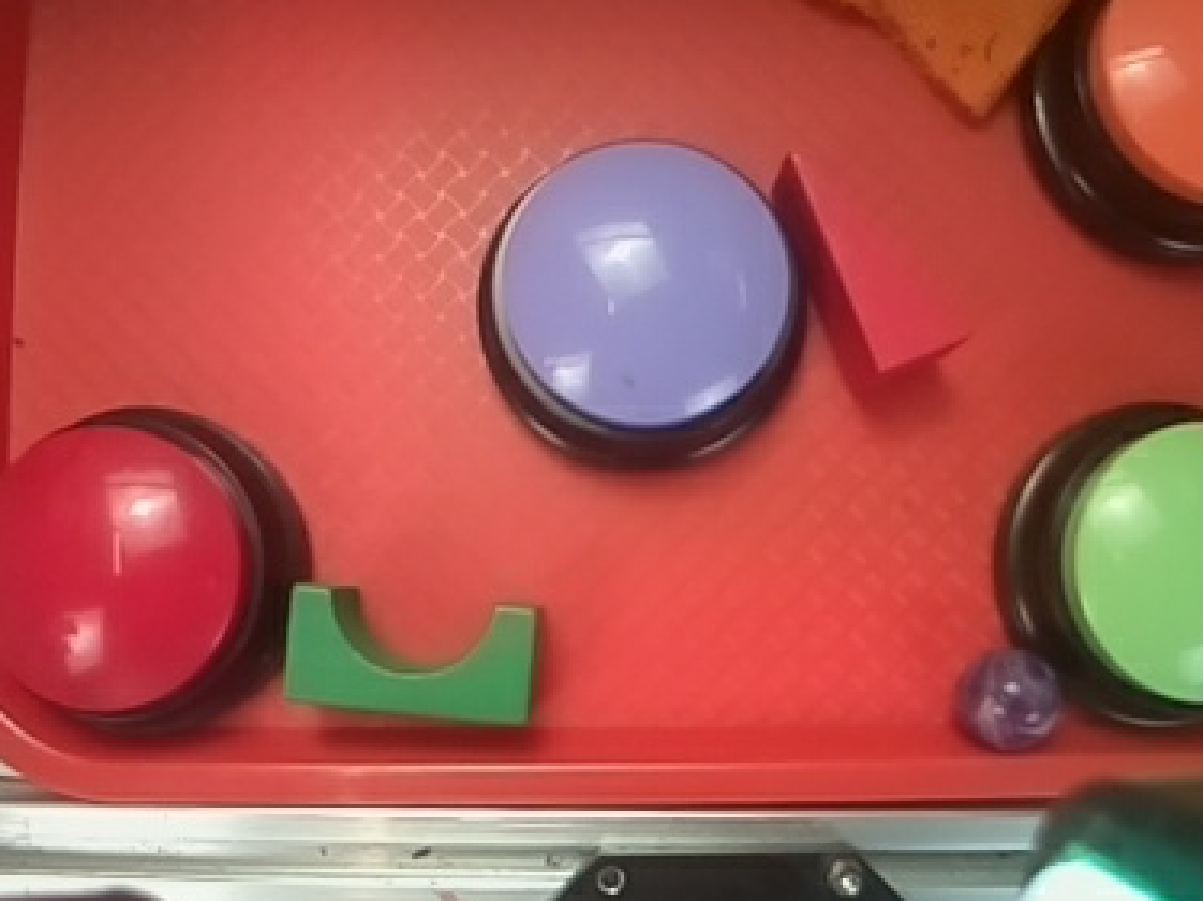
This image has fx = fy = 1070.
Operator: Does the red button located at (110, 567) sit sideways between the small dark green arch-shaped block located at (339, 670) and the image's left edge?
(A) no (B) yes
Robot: B
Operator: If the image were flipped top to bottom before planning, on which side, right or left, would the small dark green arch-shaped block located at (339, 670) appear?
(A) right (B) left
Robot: B
